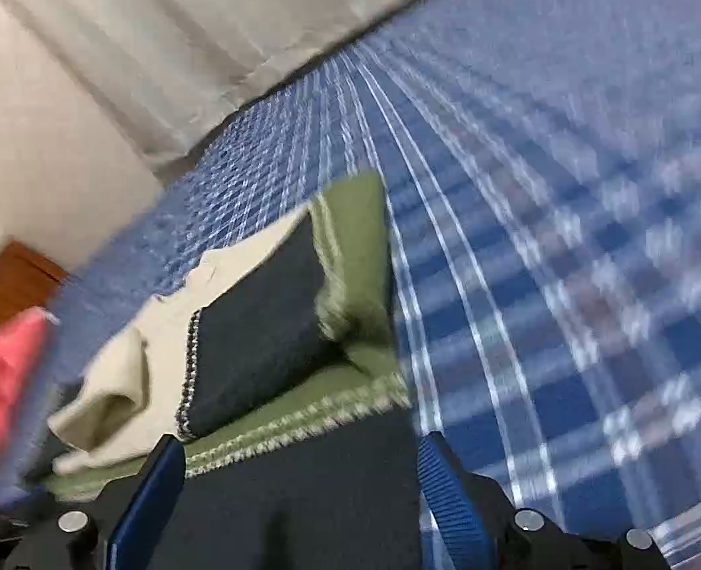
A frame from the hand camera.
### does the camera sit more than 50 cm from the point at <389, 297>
Nope.

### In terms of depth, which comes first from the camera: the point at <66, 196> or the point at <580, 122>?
The point at <580, 122>.

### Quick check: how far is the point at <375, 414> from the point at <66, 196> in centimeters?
Best guess: 156 cm.

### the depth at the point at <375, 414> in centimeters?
I'd estimate 17 cm.

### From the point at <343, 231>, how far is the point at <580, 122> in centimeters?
About 18 cm.

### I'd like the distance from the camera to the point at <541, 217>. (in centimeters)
I'd say 20 cm.

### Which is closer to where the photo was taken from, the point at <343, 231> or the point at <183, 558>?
The point at <183, 558> is nearer.

